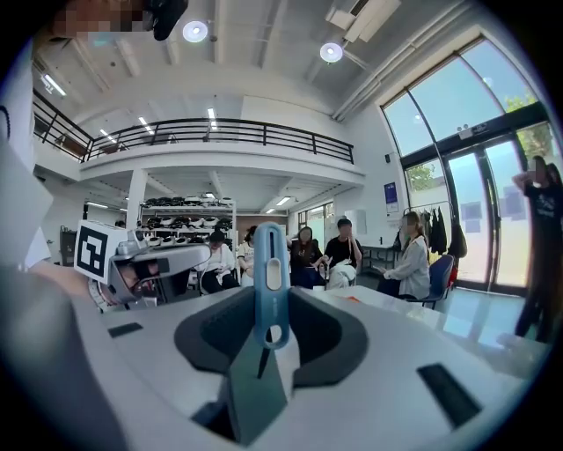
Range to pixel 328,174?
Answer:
About 2.301 meters.
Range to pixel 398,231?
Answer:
About 1.727 meters.
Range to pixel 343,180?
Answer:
About 2.346 meters.
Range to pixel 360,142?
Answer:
About 2.338 meters.
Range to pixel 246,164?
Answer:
About 2.079 meters.
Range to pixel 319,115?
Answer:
About 2.603 meters.
